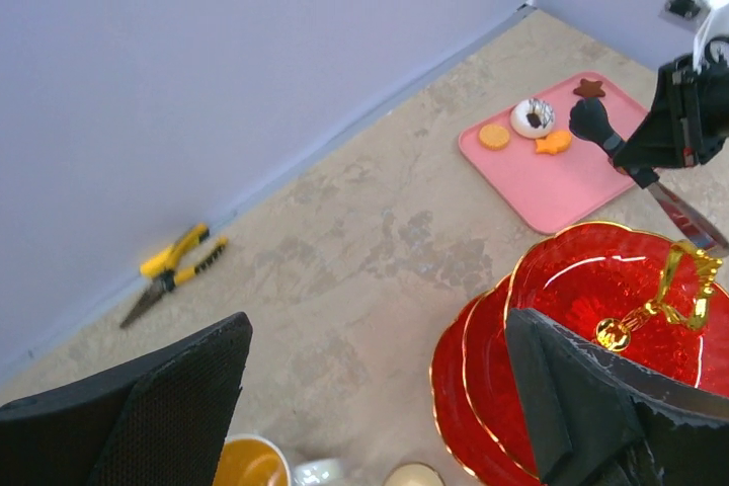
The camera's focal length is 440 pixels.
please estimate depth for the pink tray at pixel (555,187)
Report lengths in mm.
638

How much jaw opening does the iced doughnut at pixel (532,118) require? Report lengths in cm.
6.6

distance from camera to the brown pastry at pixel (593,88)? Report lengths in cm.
73.1

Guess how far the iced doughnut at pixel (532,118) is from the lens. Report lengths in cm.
67.1

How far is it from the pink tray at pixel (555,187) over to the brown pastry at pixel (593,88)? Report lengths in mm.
226

